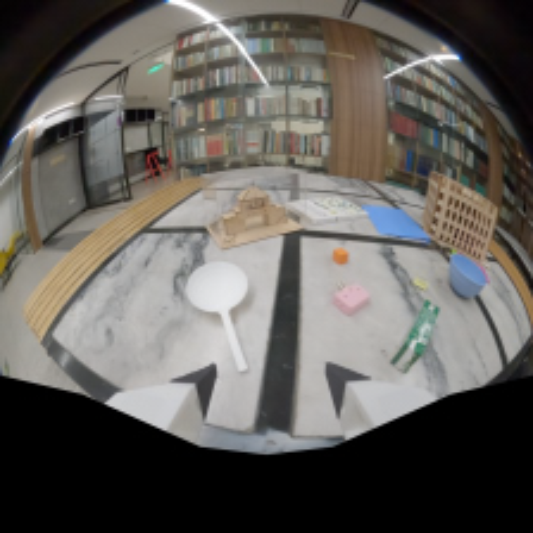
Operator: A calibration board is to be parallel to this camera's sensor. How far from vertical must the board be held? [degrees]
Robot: 34
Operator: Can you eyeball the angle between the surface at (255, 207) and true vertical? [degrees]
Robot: 0
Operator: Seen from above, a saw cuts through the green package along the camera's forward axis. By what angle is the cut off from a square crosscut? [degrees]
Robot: 38
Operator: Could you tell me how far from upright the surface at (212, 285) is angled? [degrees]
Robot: 72
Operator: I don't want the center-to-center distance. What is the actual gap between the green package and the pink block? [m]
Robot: 0.109
